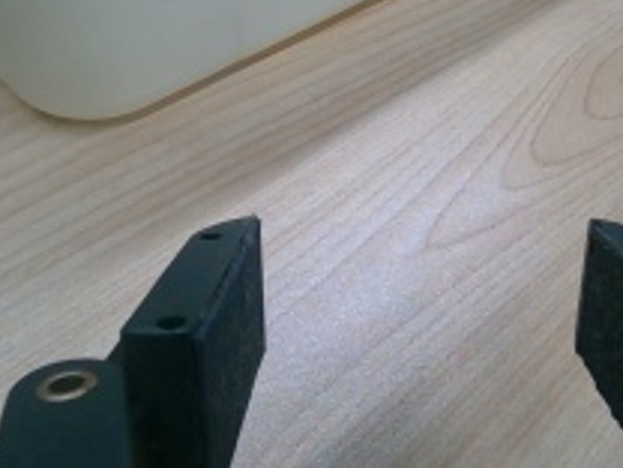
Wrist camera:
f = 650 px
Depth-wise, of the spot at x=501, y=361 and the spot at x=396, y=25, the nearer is the spot at x=501, y=361.
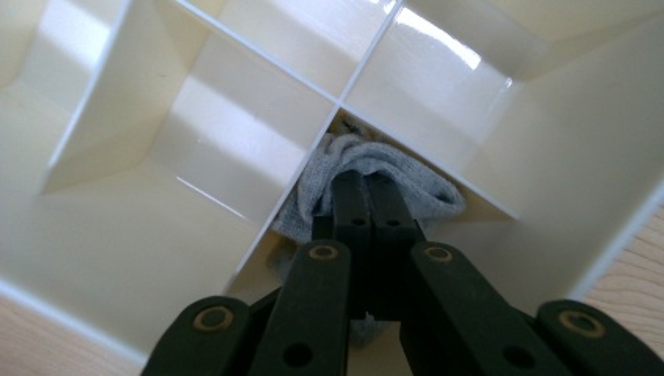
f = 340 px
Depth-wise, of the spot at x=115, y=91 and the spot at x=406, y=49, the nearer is the spot at x=115, y=91.
